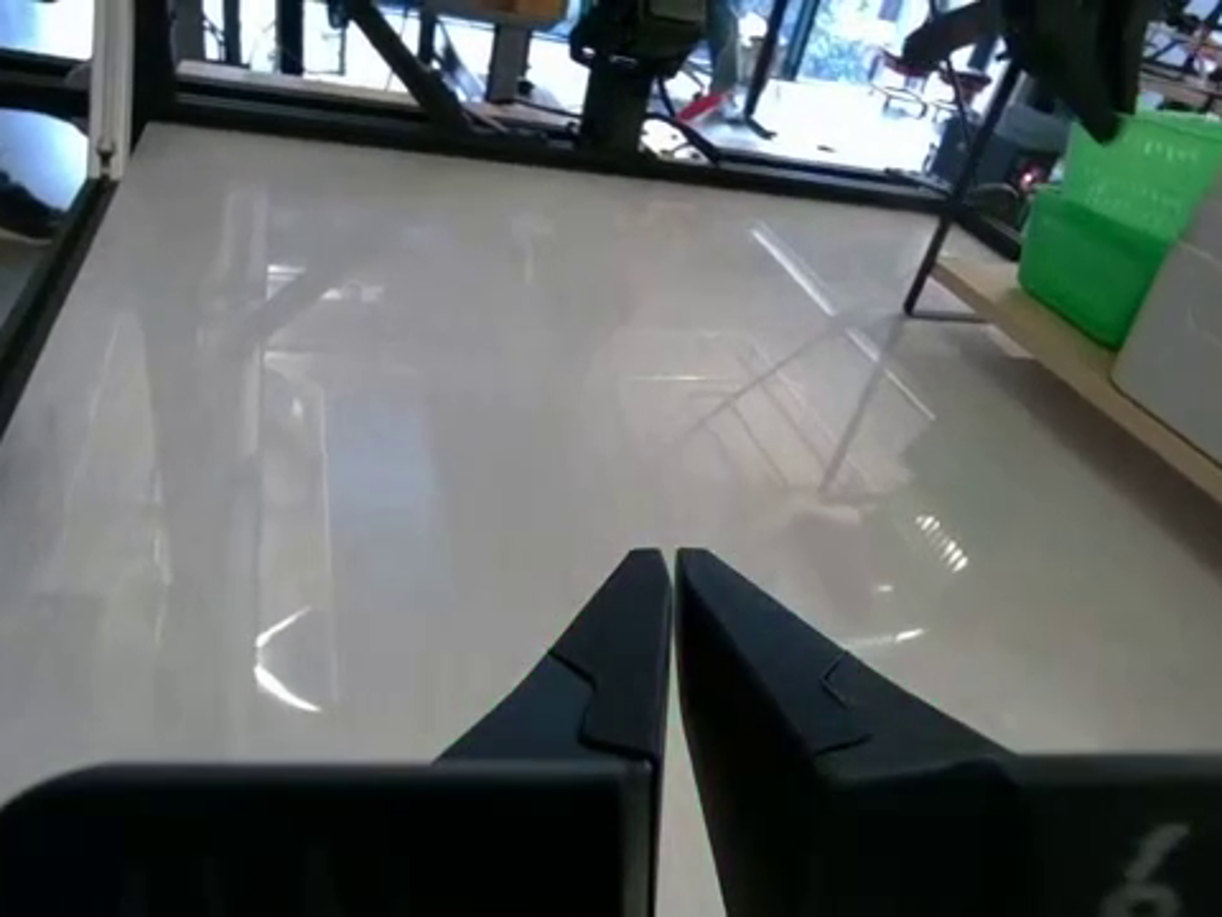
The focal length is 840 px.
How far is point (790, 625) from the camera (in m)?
0.084
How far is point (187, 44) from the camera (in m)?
0.601
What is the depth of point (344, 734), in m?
0.244
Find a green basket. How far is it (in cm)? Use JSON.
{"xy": [1090, 258], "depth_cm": 51.0}
